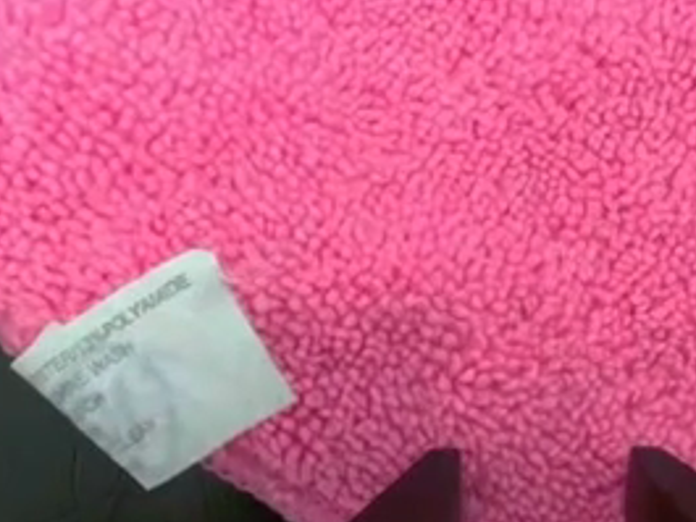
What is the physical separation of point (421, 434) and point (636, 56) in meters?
0.06

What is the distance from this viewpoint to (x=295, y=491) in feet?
0.38

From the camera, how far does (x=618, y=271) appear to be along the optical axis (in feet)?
0.38

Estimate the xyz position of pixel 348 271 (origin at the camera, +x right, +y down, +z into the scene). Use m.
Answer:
(0.000, 0.002, 0.117)

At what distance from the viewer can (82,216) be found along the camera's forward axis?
4.87 inches

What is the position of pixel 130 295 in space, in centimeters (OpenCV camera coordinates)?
(-2.9, 0.5, 12.1)

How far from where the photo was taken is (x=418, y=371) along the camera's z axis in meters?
0.12

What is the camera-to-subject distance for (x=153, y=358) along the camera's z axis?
12.0 centimetres

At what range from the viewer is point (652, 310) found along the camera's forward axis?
0.374ft

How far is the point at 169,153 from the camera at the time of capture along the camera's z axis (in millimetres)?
124

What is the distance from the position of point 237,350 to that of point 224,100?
0.04 metres

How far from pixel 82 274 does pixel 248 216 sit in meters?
0.02

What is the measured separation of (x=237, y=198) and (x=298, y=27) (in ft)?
0.09

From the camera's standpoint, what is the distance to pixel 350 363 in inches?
4.56

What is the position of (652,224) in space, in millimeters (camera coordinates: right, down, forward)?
(43, -5, 116)

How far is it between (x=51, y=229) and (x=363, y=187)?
0.141ft

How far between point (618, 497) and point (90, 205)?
83mm

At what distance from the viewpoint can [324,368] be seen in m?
0.12
